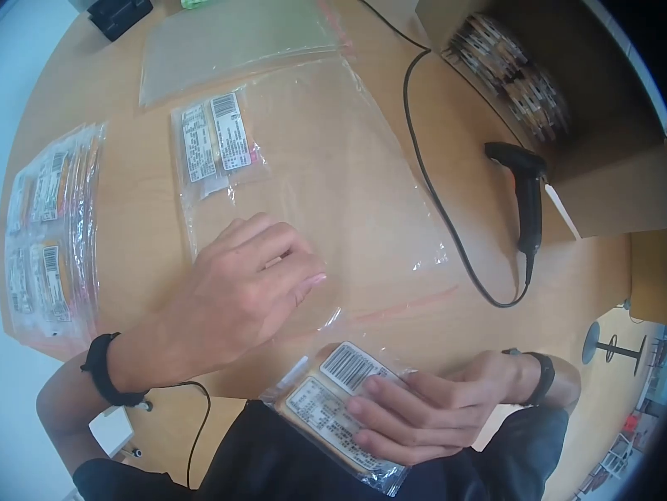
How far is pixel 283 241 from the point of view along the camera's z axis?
177 mm

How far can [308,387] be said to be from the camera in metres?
0.18

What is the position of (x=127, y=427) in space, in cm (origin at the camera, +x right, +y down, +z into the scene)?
(-105.5, 94.6, 76.6)

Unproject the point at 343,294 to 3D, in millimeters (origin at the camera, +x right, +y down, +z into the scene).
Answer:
(12, 49, 282)

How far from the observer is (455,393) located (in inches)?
5.27

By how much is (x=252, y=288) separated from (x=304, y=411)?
113mm

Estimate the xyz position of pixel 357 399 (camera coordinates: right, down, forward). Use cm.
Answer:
(2.0, 10.5, 16.1)

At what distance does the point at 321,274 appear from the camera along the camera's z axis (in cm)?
20.8

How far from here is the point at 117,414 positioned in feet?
2.47

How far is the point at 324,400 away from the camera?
0.577 feet

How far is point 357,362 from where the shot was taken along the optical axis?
184 millimetres

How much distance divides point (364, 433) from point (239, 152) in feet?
0.97

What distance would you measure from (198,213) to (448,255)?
0.30 metres

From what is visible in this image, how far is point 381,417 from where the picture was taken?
5.88 inches

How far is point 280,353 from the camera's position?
27.2cm
